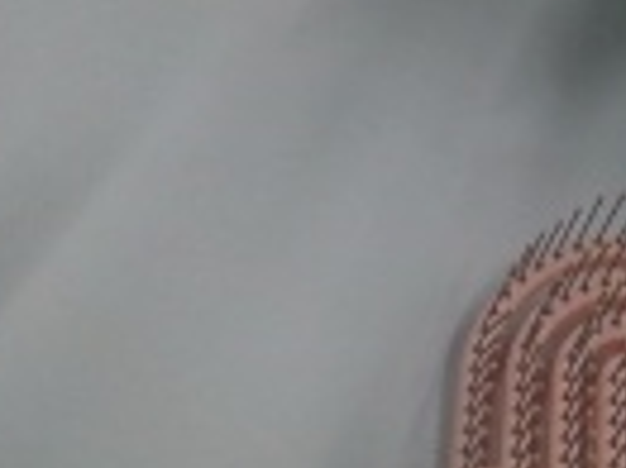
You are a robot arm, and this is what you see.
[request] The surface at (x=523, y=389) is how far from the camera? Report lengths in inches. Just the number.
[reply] 8.7
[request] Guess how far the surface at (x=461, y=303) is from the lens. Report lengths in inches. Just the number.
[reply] 9.6
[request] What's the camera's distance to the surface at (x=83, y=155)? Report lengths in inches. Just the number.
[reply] 10.4
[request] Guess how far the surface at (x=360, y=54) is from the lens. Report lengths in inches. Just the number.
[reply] 11.7
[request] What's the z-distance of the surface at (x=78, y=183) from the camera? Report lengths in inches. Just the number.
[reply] 10.2
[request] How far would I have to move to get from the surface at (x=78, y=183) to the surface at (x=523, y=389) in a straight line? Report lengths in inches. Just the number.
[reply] 4.7
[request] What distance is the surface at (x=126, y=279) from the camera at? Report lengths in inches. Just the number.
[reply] 9.5
